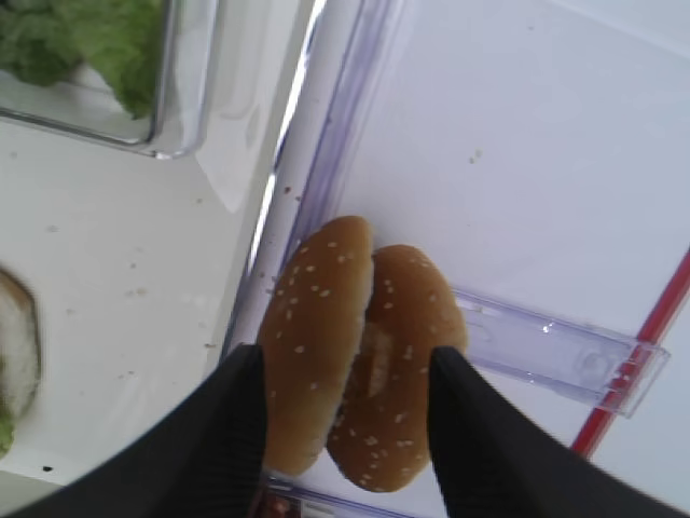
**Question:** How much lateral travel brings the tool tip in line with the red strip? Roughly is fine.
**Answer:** 13 cm right

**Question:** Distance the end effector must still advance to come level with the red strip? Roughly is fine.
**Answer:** roughly 11 cm

